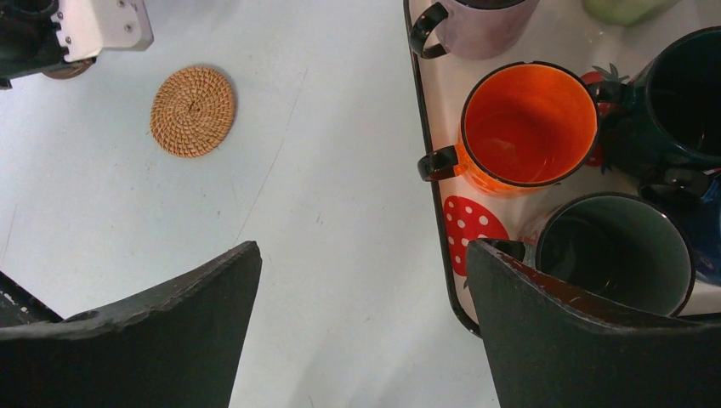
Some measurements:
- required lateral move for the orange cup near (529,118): Right.
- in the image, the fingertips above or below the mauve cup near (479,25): Below.
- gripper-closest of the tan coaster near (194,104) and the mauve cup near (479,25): The mauve cup.
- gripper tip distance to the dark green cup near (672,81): 11.3 inches.
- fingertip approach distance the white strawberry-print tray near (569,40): 9.6 inches.
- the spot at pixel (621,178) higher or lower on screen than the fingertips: Higher.
